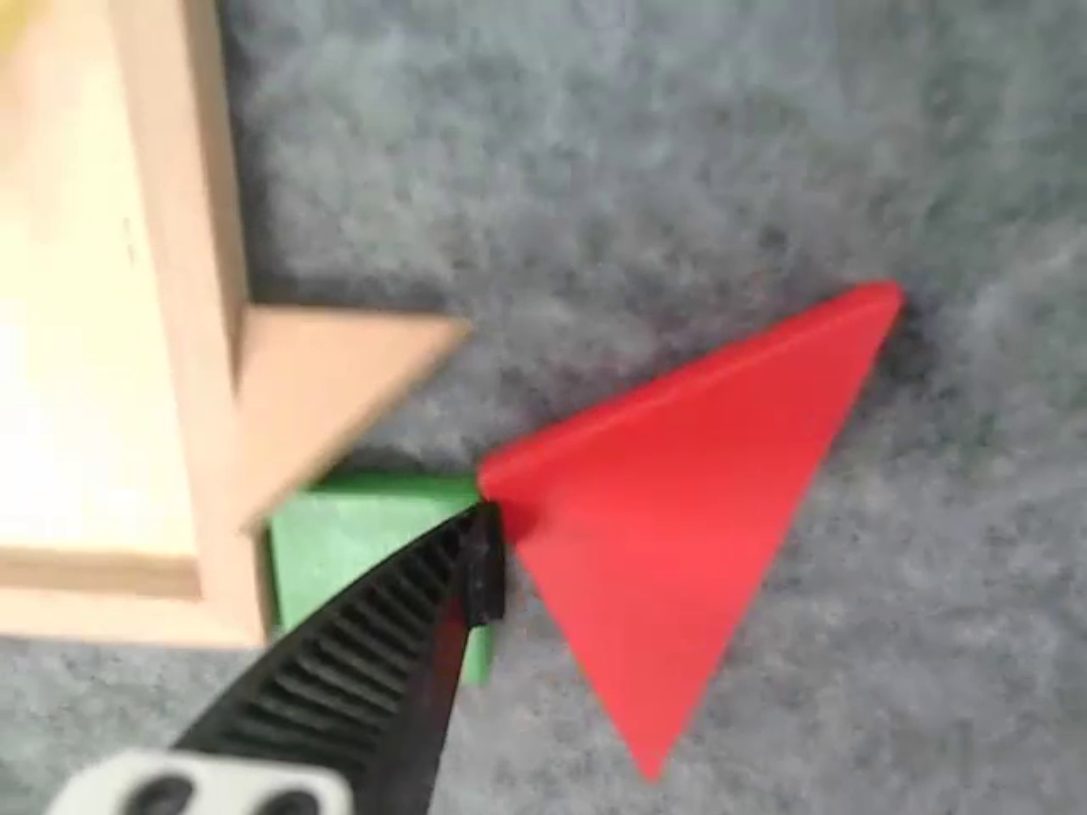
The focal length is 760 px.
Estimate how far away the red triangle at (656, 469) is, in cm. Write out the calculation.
Real size ≈ 3.9 cm
Endpoints: (564, 421), (783, 536)
Apparent size = sqrt((783 - 564)^2 + (536 - 421)^2) = 247 px
Depth = focal length * real size / apparent size = 760 * 3.9 / 247 = 12.0 cm
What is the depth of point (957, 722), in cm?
14.2
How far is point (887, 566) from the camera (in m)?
0.131
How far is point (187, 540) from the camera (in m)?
0.133
